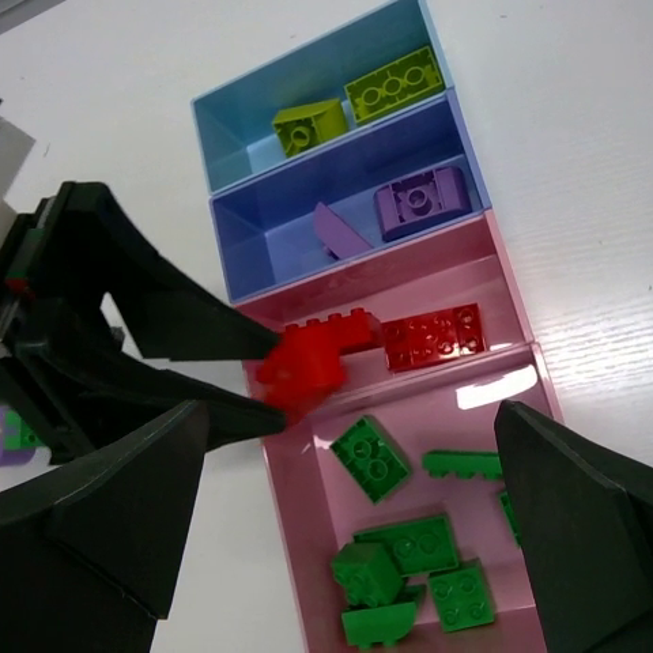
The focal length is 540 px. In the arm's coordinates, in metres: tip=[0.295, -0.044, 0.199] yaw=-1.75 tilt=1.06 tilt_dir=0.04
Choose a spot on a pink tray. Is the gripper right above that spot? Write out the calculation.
Pink tray: pixel (440, 407)
Where the gripper would land: (471, 416)
Error right in the image ~ -0.020 m
Error up in the image ~ 0.005 m
Image right, in the arm's axes = (cos(yaw), sin(yaw)) = (cos(-1.75), sin(-1.75)) = (-0.178, -0.984)
Image up, in the arm's axes = (-sin(yaw), cos(yaw)) = (0.984, -0.178)
Move = error right * image right + error up * image up = -0.020 * (-0.178, -0.984) + 0.005 * (0.984, -0.178) = (0.008, 0.019) m
Target = tip + move = (0.295, -0.044) + (0.008, 0.019) = (0.303, -0.025) m
Length of the move = sqrt(0.008**2 + 0.019**2) = 0.021 m
Lined up (within 0.02 m)? 0.021 >= 0.02, so no
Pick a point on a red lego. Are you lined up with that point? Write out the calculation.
Red lego: pixel (430, 339)
Where the gripper would land: (471, 416)
Error right in the image ~ -0.020 m
Error up in the image ~ 0.047 m
Image right, in the arm's axes = (cos(yaw), sin(yaw)) = (cos(-1.75), sin(-1.75)) = (-0.178, -0.984)
Image up, in the arm's axes = (-sin(yaw), cos(yaw)) = (0.984, -0.178)
Move = error right * image right + error up * image up = -0.020 * (-0.178, -0.984) + 0.047 * (0.984, -0.178) = (0.050, 0.011) m
Target = tip + move = (0.295, -0.044) + (0.050, 0.011) = (0.345, -0.033) m
Length of the move = sqrt(0.050**2 + 0.011**2) = 0.051 m
Lined up (within 0.02 m)? 0.051 >= 0.02, so no
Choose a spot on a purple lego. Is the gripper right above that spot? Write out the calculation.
Purple lego: pixel (430, 197)
Where the gripper would land: (471, 416)
Error right in the image ~ -0.019 m
Error up in the image ~ 0.144 m
Image right, in the arm's axes = (cos(yaw), sin(yaw)) = (cos(-1.75), sin(-1.75)) = (-0.178, -0.984)
Image up, in the arm's axes = (-sin(yaw), cos(yaw)) = (0.984, -0.178)
Move = error right * image right + error up * image up = -0.019 * (-0.178, -0.984) + 0.144 * (0.984, -0.178) = (0.145, -0.007) m
Target = tip + move = (0.295, -0.044) + (0.145, -0.007) = (0.440, -0.051) m
Length of the move = sqrt(0.145**2 + (-0.007)**2) = 0.145 m
Lined up (within 0.02 m)? 0.145 >= 0.02, so no
